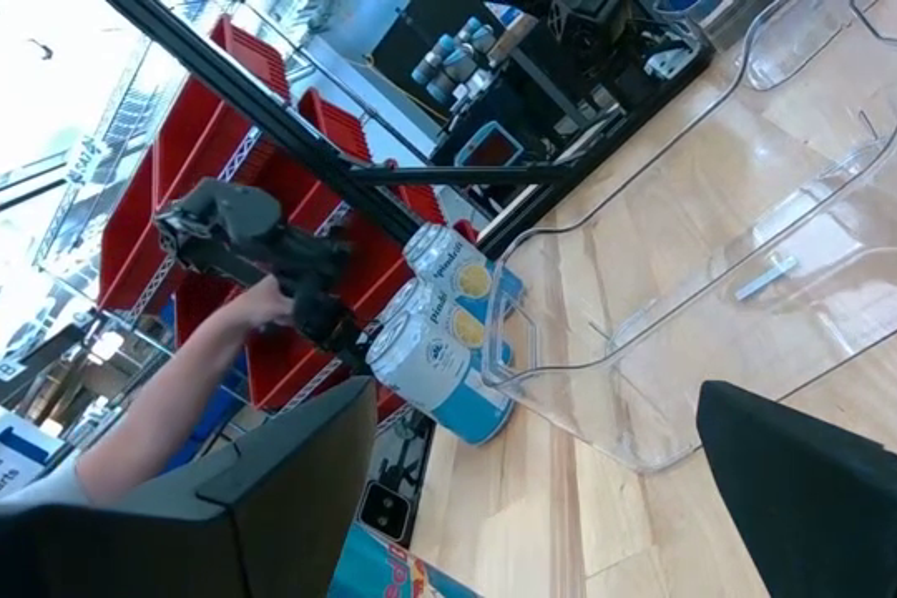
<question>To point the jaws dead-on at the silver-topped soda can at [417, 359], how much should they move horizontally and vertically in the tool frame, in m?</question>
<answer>left: 0.067 meters and down: 0.136 meters</answer>
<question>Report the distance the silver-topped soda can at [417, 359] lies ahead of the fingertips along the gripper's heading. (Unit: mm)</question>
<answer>roughly 286 millimeters</answer>
